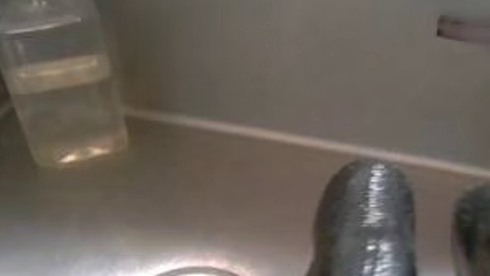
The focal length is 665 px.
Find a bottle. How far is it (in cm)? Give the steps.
Location: (58, 52)
Edges: (1, 68), (105, 38)
Span in the image = √((105 − 1)² + (68 − 38)²) = 108 px
Real span ≈ 7.8 cm
Distance = focal length × real span ÷ span in the image = 665 × 7.8 ÷ 108 = 48.0 cm
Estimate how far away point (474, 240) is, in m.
0.08
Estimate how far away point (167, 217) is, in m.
0.50
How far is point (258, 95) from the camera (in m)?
0.53
